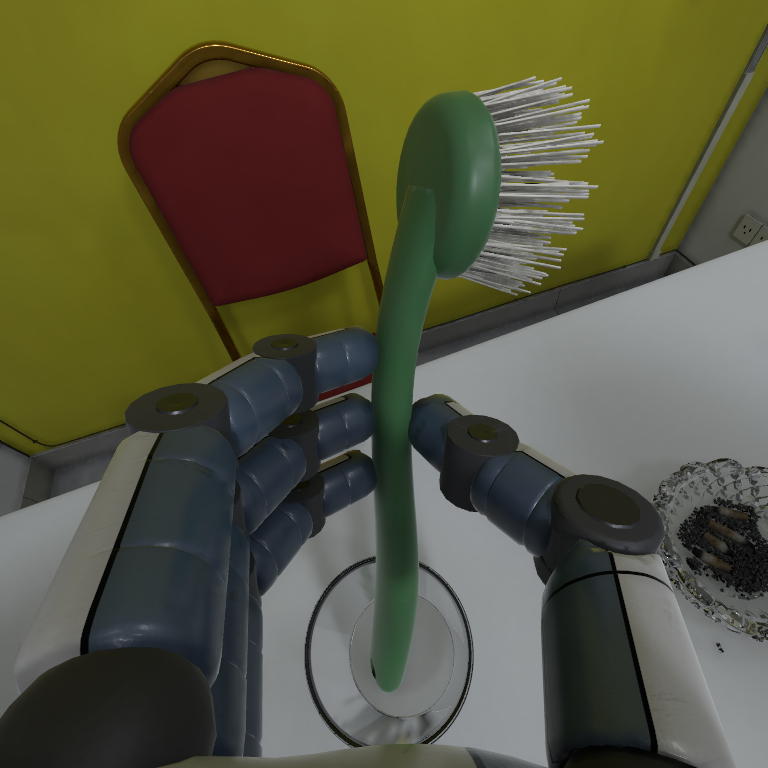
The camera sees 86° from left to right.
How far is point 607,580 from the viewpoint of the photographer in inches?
2.78

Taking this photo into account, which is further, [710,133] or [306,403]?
[710,133]

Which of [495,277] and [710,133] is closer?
[495,277]

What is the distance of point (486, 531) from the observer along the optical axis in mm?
303

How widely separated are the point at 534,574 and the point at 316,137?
0.698 m

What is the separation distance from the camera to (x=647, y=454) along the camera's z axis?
32.1 centimetres

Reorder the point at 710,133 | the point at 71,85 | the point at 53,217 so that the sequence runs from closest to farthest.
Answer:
the point at 71,85 < the point at 53,217 < the point at 710,133

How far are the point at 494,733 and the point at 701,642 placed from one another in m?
0.138

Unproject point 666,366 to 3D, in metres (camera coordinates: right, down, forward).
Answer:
(0.250, -0.016, 0.364)

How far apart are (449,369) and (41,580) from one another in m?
0.377

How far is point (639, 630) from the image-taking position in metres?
0.063

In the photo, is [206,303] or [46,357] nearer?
[206,303]

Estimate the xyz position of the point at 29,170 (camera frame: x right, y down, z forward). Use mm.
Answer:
(-607, -366, 703)

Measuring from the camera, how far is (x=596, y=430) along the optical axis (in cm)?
33.7

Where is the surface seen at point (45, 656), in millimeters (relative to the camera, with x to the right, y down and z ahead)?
(-32, 26, 39)

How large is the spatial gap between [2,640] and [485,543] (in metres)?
0.360

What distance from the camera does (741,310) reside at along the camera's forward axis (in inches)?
15.29

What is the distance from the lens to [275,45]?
672mm

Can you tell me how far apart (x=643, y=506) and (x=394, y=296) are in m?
0.075

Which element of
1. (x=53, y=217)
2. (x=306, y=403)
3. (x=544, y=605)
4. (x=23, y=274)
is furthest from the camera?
(x=23, y=274)

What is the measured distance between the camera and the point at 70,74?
2.055ft

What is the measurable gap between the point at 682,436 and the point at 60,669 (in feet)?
1.291

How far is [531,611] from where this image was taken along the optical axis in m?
0.271
